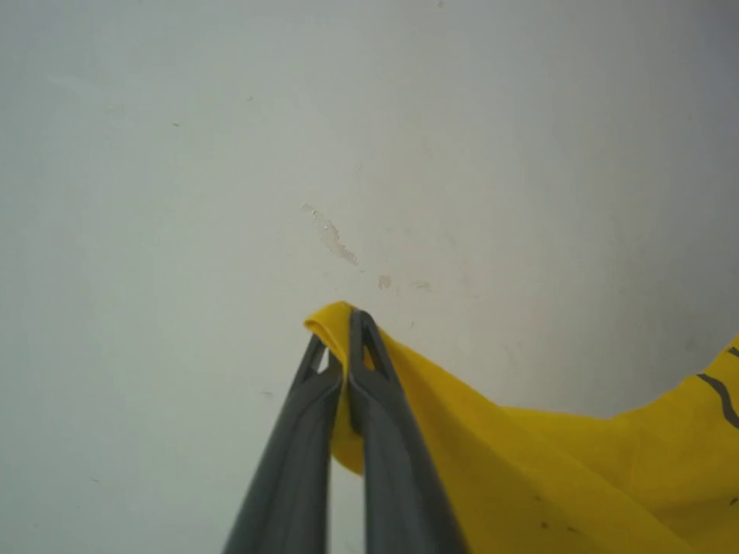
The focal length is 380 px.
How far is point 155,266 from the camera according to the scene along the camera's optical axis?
1.355ft

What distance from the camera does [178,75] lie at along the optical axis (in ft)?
1.357

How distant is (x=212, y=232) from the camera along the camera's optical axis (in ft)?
1.384

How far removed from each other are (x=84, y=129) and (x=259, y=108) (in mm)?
192

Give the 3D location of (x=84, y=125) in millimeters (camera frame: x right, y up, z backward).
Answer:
(-314, 168, -397)

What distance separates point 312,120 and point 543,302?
1.165 ft

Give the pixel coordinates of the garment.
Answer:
[483,462]

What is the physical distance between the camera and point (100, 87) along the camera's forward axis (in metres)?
0.399

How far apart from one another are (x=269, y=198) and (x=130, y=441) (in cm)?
30.7

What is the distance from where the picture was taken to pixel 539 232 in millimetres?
474

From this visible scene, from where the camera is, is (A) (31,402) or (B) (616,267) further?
(B) (616,267)

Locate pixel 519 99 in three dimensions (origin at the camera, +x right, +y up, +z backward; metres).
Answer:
(0.187, 0.222, -0.473)

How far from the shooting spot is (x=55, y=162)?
393 mm

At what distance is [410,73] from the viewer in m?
0.457

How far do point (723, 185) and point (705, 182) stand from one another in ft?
0.099

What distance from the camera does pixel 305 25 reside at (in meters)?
0.438

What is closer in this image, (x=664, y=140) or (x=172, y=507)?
(x=172, y=507)
